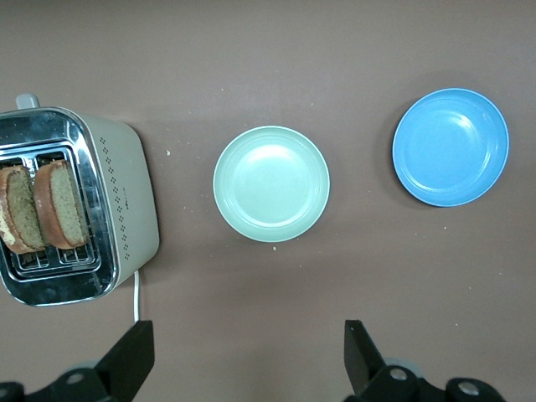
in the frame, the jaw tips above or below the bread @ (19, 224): below
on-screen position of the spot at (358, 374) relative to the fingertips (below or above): below
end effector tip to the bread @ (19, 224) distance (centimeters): 34.6
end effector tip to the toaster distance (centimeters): 35.3
